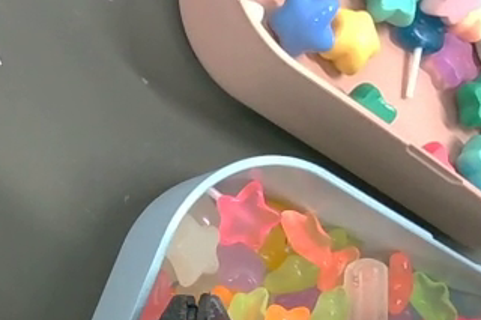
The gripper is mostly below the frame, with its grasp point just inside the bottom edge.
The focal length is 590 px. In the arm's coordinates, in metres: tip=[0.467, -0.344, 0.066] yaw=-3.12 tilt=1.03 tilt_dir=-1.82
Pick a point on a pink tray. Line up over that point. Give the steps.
Pink tray: at (296, 92)
Spot straight below the gripper: (144, 308)
Error right in the image ≈ 0.034 m
Error up in the image ≈ 0.063 m
Image right, in the arm's axes = (cos(yaw), sin(yaw)) = (cos(-3.12), sin(-3.12)) = (-1.000, -0.022)
Image up, in the arm's axes = (-sin(yaw), cos(yaw)) = (0.022, -1.000)
Move = error right · image right + error up · image up = 0.034 · (-1.000, -0.022) + 0.063 · (0.022, -1.000) = (-0.033, -0.064) m
New position = tip + move = (0.467, -0.344) + (-0.033, -0.064) = (0.434, -0.408) m
Distance to move = √((-0.033)² + (-0.064)²) = 0.072 m
Lined up before the move (within 0.02 m)? 0.072 ≥ 0.02, so no
